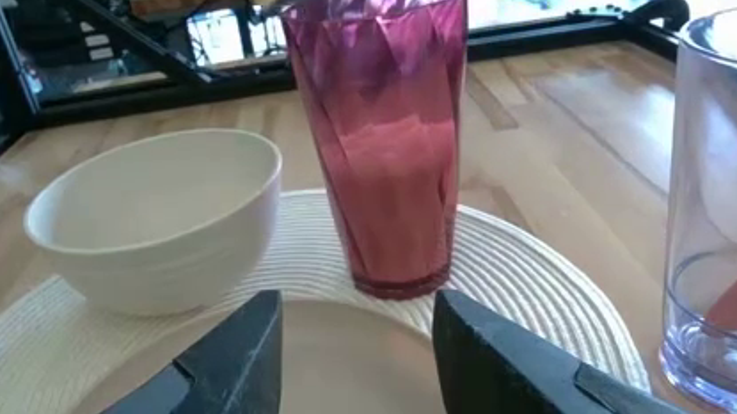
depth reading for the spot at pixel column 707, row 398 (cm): 24.7
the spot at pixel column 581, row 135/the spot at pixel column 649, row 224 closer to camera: spot at pixel column 649, row 224
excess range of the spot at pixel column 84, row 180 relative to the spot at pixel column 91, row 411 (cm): 8.9
